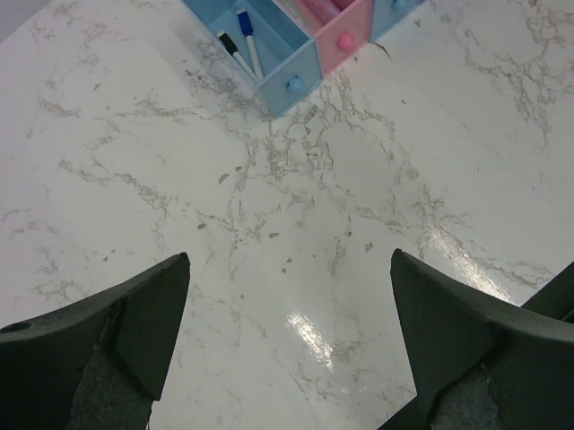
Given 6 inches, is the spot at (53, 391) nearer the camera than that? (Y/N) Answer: Y.
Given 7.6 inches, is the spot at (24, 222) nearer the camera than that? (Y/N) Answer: N.
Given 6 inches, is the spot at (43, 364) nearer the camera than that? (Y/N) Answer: Y.
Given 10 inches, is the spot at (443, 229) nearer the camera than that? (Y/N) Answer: N.
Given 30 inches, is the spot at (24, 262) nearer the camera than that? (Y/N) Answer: Y.
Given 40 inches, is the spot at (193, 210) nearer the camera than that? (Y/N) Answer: Y.
